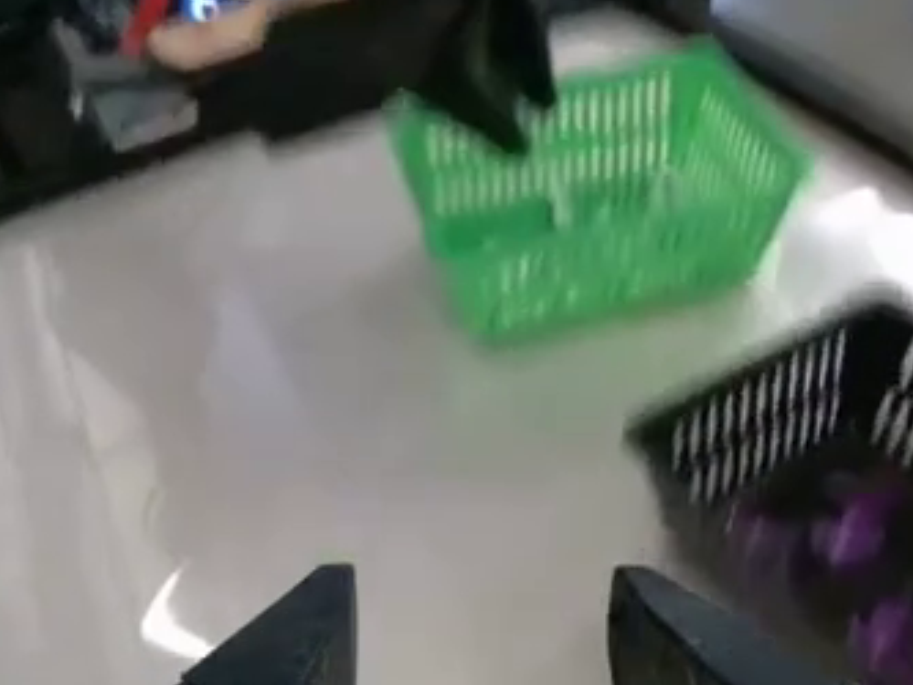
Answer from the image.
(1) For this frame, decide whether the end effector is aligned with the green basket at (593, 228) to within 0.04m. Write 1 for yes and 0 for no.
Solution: 0
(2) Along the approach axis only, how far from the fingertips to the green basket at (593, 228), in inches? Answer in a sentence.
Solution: The remaining forward travel before the fingers are even with the green basket at (593, 228) is 9.9in.
